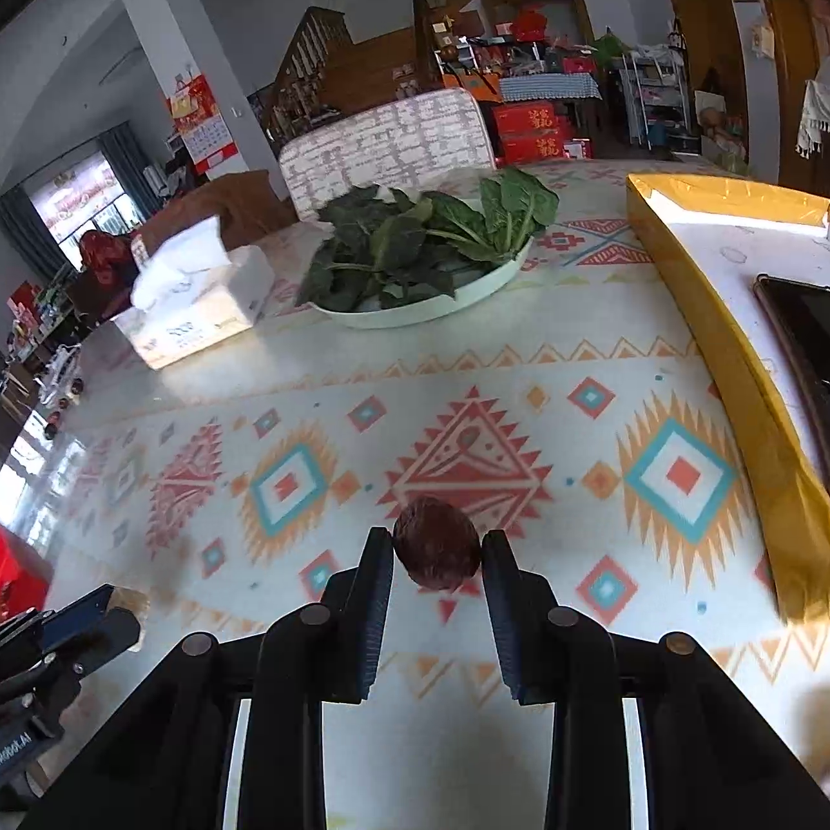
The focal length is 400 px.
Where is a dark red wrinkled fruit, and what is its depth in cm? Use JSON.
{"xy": [437, 543], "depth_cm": 11.0}
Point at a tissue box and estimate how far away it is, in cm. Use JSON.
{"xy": [211, 305], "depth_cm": 28.7}
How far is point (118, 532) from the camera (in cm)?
21.4
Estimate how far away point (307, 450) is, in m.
0.20
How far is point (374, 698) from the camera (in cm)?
11.9
